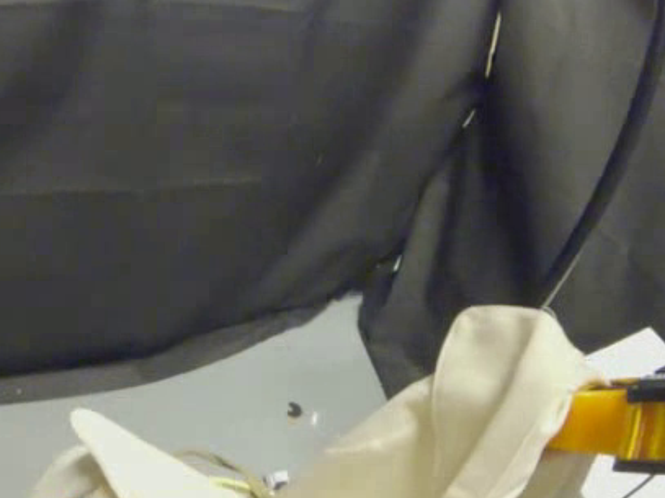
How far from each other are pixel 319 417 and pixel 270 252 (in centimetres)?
45.7

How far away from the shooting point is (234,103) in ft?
2.894

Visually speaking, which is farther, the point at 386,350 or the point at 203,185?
the point at 386,350

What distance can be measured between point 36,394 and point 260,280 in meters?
0.590

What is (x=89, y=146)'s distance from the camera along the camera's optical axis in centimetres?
75.7

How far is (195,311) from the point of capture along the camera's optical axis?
1.136 metres

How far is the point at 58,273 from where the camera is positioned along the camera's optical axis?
860 mm

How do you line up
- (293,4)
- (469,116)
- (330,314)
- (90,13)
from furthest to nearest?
(330,314) > (469,116) > (293,4) > (90,13)

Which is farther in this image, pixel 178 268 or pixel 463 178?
pixel 463 178

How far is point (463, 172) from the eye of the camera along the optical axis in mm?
1280

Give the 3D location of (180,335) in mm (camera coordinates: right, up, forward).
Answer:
(-345, -230, 1160)

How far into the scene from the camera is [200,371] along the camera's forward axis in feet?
3.855

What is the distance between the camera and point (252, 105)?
90.8 cm

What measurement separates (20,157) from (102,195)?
0.167 m

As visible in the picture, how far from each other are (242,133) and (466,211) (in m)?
0.612

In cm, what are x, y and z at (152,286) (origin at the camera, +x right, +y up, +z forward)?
(-36.3, -8.8, 101.3)

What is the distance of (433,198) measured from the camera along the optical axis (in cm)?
133.2
